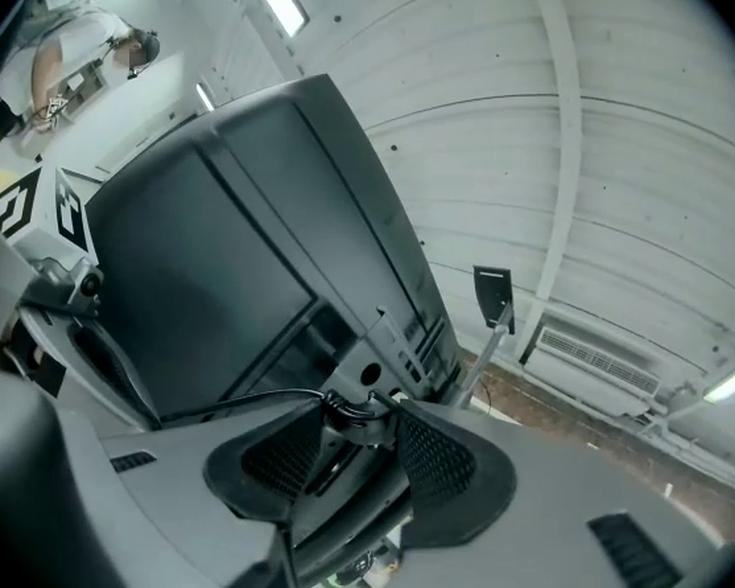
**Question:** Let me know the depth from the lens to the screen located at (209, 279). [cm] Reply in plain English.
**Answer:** The distance between the lens and the screen located at (209, 279) is 18.5 cm.

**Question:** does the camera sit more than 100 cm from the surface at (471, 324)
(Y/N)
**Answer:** Y

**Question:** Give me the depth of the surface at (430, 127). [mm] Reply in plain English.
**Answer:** The surface at (430, 127) appears at a camera distance of 1161 mm.

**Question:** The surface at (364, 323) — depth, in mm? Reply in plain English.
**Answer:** The surface at (364, 323) lies at roughly 323 mm from the camera.

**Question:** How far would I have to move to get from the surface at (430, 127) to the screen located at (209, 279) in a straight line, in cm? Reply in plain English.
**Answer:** In the real scene, the surface at (430, 127) and the screen located at (209, 279) are separated by 164.2 cm, point to point.

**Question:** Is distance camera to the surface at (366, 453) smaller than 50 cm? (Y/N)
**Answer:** Y

